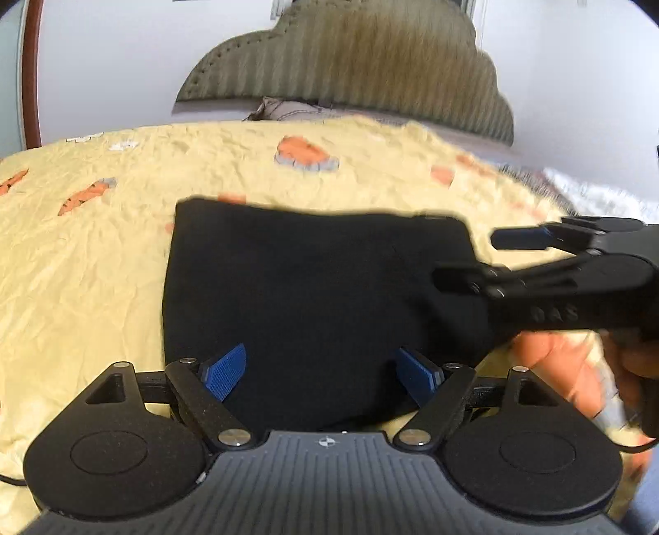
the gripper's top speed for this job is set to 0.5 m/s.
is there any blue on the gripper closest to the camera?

yes, on its fingertips

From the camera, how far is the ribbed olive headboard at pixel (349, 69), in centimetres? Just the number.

120.5

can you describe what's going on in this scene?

a dark piece of fabric is laid out on a bed with a printed cover, and a tall curved headboard stands against the wall behind it. a black gripper with two fingers is in the foreground, and another gripper reaches in from the right with part of a hand visible near it.

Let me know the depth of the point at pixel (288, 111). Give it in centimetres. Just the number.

100.7

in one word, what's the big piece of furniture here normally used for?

sleeping

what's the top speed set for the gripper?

0.5 m/s

